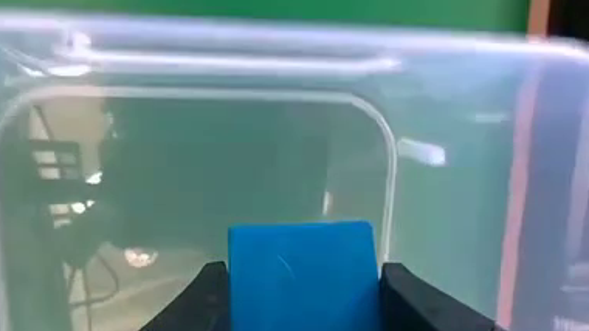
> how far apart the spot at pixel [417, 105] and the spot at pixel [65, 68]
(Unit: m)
0.109
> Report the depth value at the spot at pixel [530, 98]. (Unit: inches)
7.2
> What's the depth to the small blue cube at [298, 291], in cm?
9.2
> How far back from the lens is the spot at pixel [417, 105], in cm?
17.0
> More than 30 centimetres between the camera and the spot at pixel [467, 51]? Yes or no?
No.
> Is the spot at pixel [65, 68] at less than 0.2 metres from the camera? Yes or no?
Yes.
